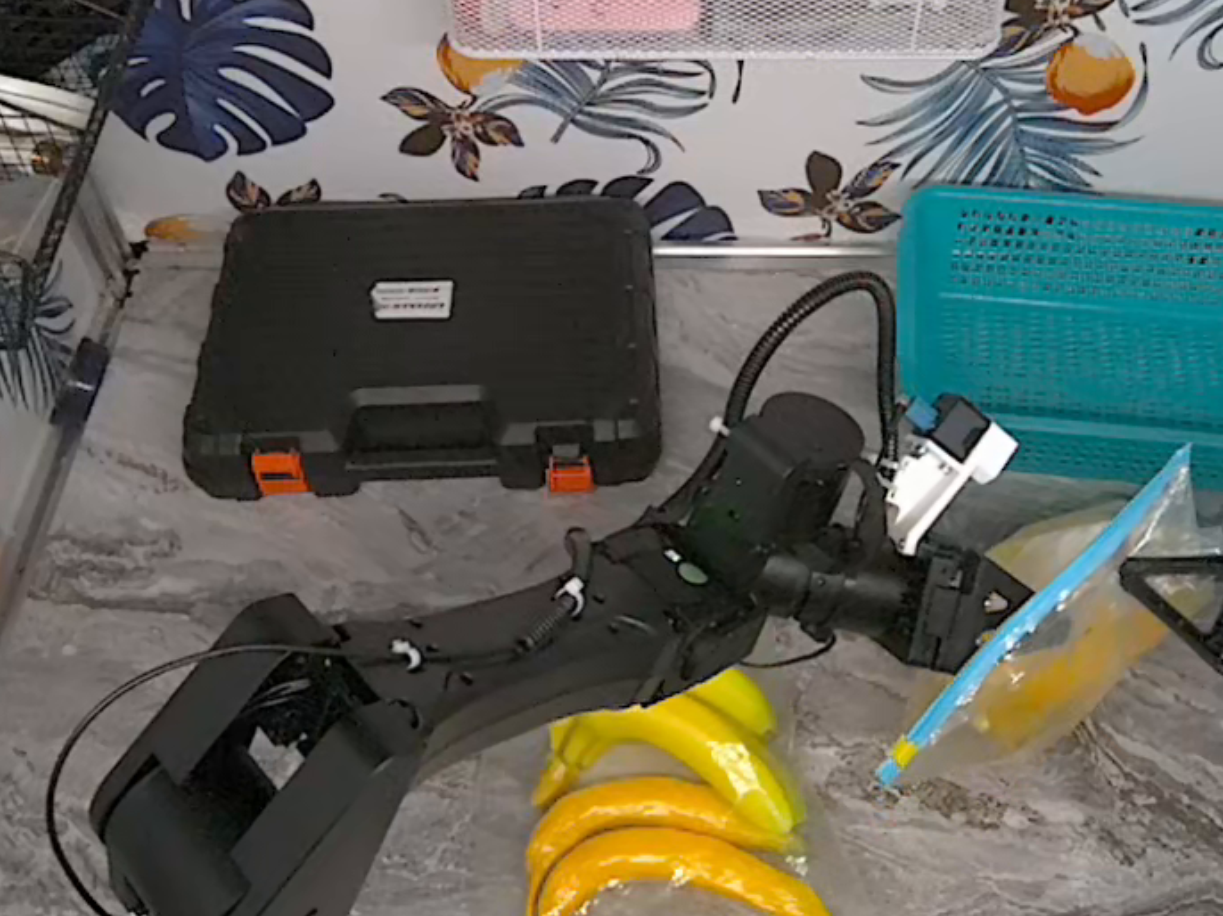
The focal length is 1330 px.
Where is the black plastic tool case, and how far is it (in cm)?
(434, 341), 109.1 cm
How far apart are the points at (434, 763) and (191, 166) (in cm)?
84.5
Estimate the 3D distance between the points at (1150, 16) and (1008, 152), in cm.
17.3
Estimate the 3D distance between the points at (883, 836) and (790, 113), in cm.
60.9
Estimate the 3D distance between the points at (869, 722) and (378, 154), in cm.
65.6
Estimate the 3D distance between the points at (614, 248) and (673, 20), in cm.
26.7
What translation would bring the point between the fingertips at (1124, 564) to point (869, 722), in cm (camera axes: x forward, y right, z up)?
17.8, -12.3, -13.5
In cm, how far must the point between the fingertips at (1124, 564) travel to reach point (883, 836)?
26.4
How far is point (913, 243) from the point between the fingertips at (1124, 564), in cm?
43.3
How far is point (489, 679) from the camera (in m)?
0.545
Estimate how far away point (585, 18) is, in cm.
91.7
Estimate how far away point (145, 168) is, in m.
1.215
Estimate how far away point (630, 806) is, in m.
0.875
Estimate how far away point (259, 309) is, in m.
1.098
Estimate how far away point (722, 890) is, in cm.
85.1
